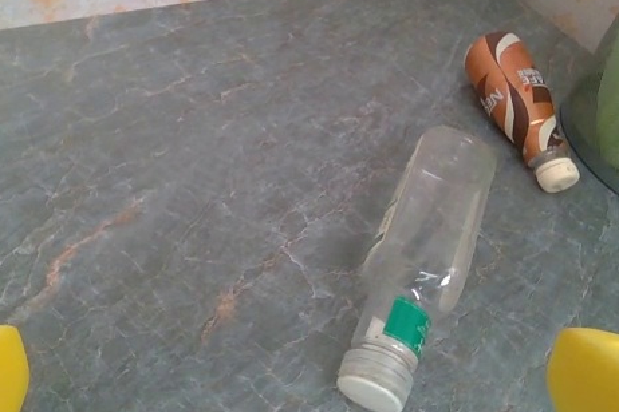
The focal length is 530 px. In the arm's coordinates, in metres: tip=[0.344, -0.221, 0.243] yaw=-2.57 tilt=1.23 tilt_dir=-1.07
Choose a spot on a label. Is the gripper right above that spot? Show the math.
Label: at (407, 324)
Where the gripper would land: below the image
Offset right in the image ≈ 0.105 m
Offset up in the image ≈ 0.105 m
Image right, in the arm's axes = (cos(yaw), sin(yaw)) = (cos(-2.57), sin(-2.57)) = (-0.841, -0.541)
Image up, in the arm's axes = (-sin(yaw), cos(yaw)) = (0.541, -0.841)
Move = offset right * image right + offset up * image up = 0.105 * (-0.841, -0.541) + 0.105 * (0.541, -0.841) = (-0.031, -0.145) m
Target = tip + move = (0.344, -0.221) + (-0.031, -0.145) = (0.313, -0.366) m
Distance to move = sqrt((-0.031)^2 + (-0.145)^2) = 0.148 m
Lined up (within 0.02 m)? 0.148 >= 0.02, so no
